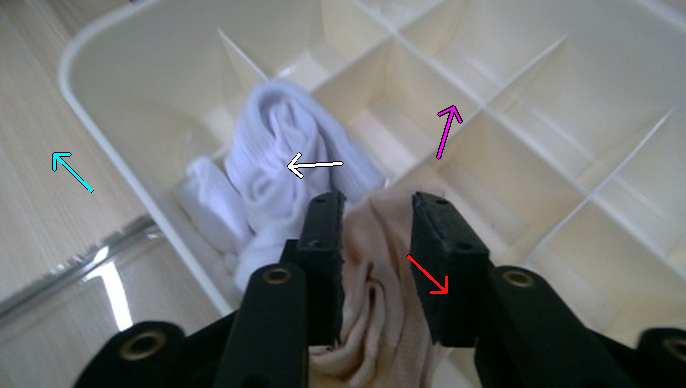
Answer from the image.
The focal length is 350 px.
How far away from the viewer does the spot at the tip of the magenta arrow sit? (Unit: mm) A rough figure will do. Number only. 171
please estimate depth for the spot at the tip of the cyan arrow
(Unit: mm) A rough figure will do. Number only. 205
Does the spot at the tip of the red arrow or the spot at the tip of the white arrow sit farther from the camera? spot at the tip of the white arrow
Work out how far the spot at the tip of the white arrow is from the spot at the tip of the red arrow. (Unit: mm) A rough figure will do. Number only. 69
